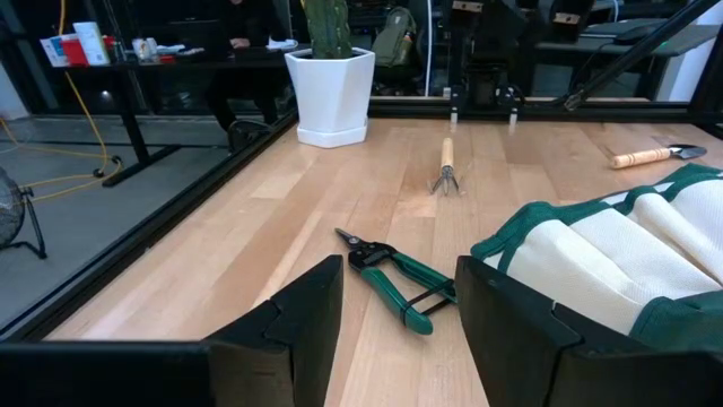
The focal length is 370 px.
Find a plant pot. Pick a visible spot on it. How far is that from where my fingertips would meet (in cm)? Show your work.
Where the fingertips would meet: pixel (398, 271), depth ≈ 11.0 cm
Plant pot: pixel (332, 80), depth ≈ 55.8 cm
Forward = object depth - fingertip depth = 55.8 - 11.0 = 44.8 cm
Right of the fingertips ≈ -5.9 cm
Down from the fingertips ≈ -21.2 cm
Distance = √(forward² + right² + down²) = √(44.8² + (-5.9)² + (-21.2)²) = 49.9 cm
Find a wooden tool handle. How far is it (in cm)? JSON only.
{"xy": [651, 156], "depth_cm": 51.1}
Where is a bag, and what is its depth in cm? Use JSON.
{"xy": [392, 44], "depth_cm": 278.9}
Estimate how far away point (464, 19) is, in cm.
50.3
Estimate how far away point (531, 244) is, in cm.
24.3
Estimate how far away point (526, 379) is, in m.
0.068
